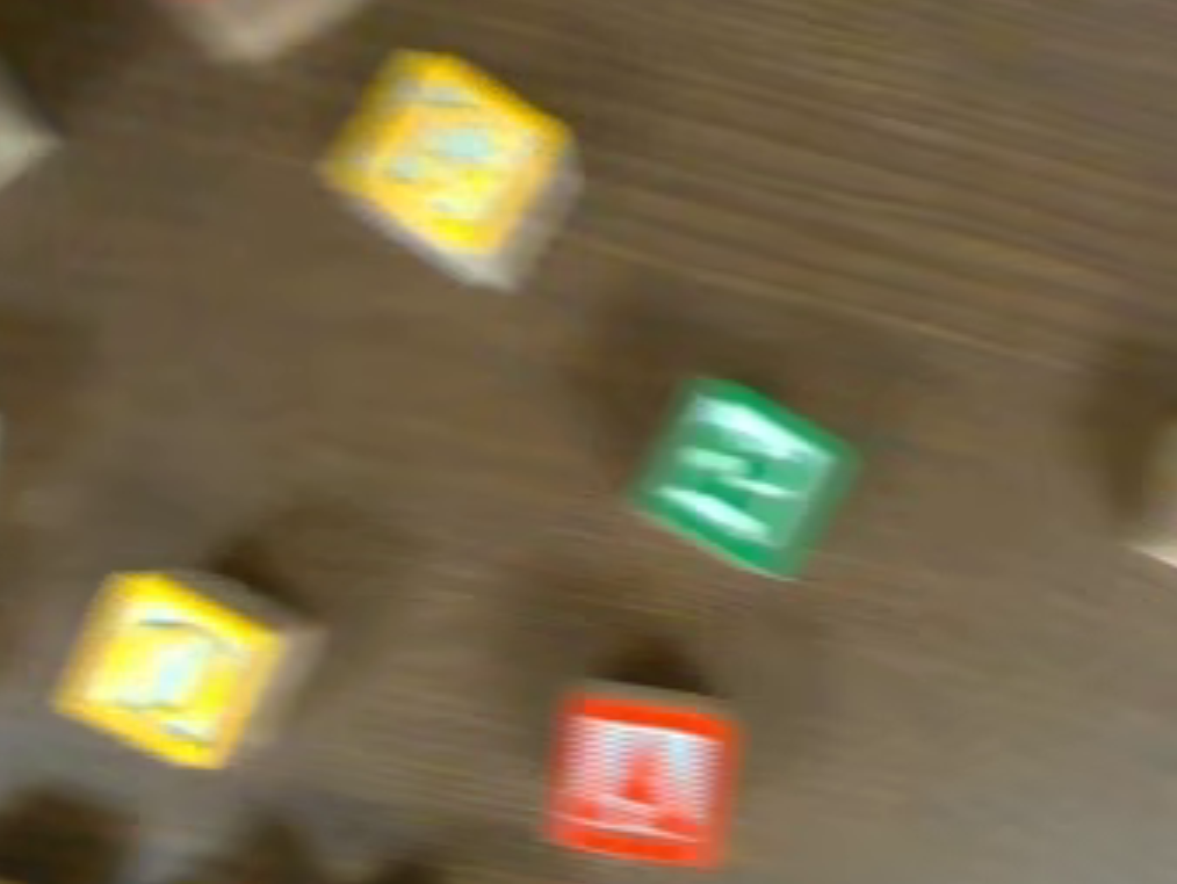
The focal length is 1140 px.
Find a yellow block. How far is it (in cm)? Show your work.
Position in the image: (175, 663)
Opposite edges: (137, 744), (207, 596)
Size in the image = √((207 - 137)² + (744 - 596)²) = 164 px
Real size ≈ 3.2 cm
Distance from the camera = focal length · real size / size in the image = 1140 · 3.2 / 164 = 22.2 cm
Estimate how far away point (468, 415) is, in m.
0.254
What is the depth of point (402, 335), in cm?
25.3
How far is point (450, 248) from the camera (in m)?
0.230
